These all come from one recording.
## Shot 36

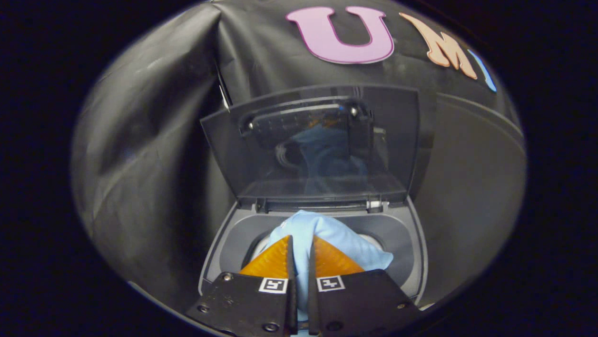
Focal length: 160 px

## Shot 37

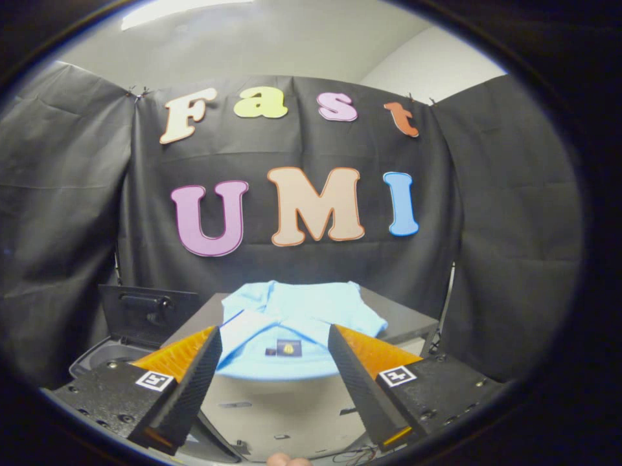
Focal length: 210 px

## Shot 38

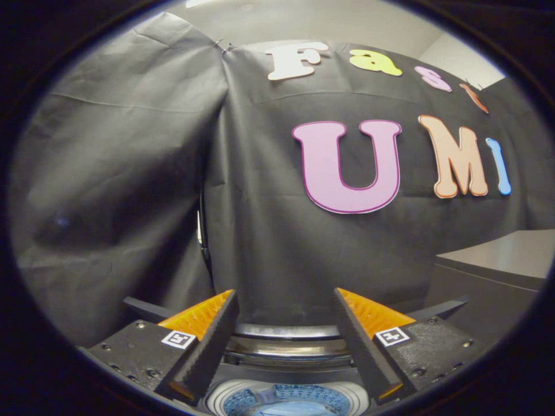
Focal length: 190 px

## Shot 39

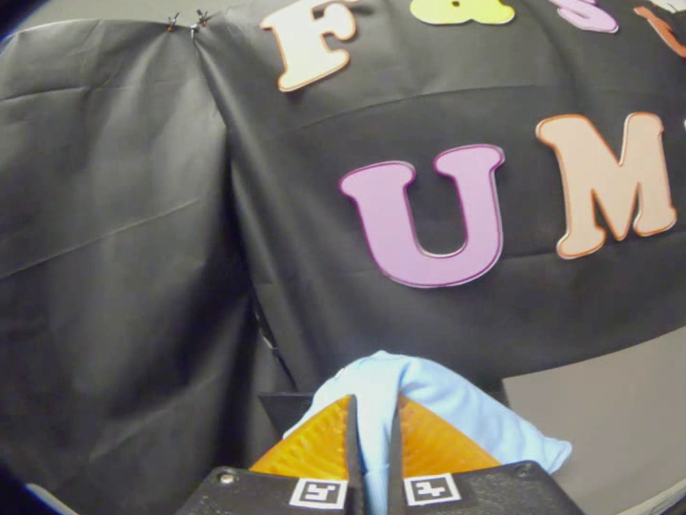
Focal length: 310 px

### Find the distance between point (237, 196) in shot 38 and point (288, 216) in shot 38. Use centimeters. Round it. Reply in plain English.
The 3D distance between point (237, 196) in shot 38 and point (288, 216) in shot 38 comes to 16 centimeters.

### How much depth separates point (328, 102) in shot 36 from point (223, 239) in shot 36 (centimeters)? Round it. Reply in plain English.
The offset in depth of point (223, 239) in shot 36 relative to point (328, 102) in shot 36 is 5 centimeters.

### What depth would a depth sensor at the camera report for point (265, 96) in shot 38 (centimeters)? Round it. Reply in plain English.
Looking through the camera, point (265, 96) in shot 38 is about 54 centimeters away.

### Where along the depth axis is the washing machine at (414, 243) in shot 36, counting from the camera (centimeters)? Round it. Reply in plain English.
Along the camera's viewing axis, the washing machine at (414, 243) in shot 36 is 16 centimeters out.

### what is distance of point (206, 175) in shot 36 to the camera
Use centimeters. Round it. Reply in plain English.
The distance from the camera to point (206, 175) in shot 36 is 39 centimeters.

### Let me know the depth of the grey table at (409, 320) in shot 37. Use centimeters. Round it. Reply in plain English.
The distance between the lens and the grey table at (409, 320) in shot 37 is 28 centimeters.

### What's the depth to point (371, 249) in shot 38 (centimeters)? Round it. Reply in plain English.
From the lens, point (371, 249) in shot 38 is about 47 centimeters away.

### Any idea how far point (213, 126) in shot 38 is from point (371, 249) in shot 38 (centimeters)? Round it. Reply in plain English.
The distance of point (213, 126) in shot 38 from point (371, 249) in shot 38 is about 60 centimeters.

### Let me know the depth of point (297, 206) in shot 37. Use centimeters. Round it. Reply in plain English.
Point (297, 206) in shot 37 has a depth from the camera of 71 centimeters.

